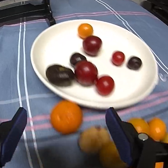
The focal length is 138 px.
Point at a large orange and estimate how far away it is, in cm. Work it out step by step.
Pixel: (65, 117)
Endpoints: (50, 111), (81, 123)
Size in the image = sqrt((81 - 50)**2 + (123 - 111)**2) = 33 px
True size ~ 4.3 cm
Distance = focal length * true size / size in the image = 138 * 4.3 / 33 = 18.0 cm
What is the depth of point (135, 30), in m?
0.36
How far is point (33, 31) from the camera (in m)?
0.37
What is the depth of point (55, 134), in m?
0.18
